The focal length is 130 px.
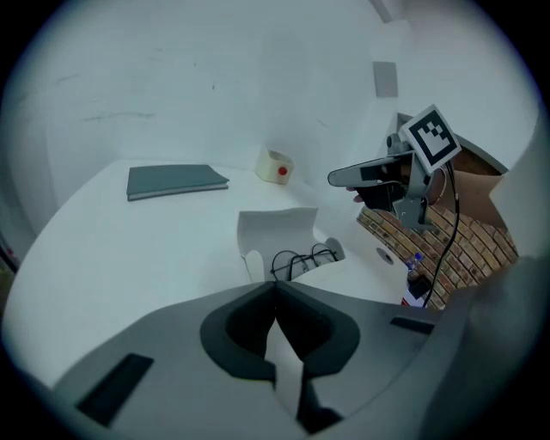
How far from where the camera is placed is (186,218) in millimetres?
183

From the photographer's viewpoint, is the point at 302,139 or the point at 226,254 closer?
the point at 226,254

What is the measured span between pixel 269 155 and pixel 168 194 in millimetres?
337

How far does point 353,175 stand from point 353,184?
0.01m

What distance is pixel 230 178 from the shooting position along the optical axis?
381mm

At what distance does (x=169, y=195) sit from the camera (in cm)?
20.9

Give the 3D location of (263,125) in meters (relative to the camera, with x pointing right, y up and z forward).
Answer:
(-0.050, 0.360, 0.435)

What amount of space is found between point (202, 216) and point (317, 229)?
24.9cm

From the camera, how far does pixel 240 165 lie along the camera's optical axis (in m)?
0.48

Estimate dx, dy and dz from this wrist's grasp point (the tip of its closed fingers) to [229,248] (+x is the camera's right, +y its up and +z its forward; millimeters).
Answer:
(-72, 13, 62)

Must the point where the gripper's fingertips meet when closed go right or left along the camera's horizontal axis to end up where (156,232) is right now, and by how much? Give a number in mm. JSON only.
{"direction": "left", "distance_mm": 172}

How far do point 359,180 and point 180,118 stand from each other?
510 millimetres

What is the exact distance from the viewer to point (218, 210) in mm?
232

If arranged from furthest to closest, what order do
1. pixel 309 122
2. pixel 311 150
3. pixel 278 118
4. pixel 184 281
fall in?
pixel 311 150 > pixel 309 122 > pixel 278 118 > pixel 184 281

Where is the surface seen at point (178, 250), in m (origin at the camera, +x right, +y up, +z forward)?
(-0.121, -0.039, 0.136)

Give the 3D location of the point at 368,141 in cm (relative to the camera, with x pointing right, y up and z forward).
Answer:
(60.1, 51.3, 67.1)

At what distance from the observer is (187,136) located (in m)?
0.33

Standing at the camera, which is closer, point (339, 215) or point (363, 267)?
point (363, 267)

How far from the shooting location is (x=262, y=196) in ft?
1.15

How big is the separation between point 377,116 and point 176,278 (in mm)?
1166

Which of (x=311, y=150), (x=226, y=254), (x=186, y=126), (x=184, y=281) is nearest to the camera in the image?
(x=184, y=281)

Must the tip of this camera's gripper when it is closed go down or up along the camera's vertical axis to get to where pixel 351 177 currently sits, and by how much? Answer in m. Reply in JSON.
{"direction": "up", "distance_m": 0.115}

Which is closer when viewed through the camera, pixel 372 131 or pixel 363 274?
pixel 363 274

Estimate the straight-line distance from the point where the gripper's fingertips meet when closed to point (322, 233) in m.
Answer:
0.22

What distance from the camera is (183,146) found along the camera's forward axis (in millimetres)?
345

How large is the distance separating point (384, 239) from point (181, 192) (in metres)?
1.18

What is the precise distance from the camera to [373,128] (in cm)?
62.6
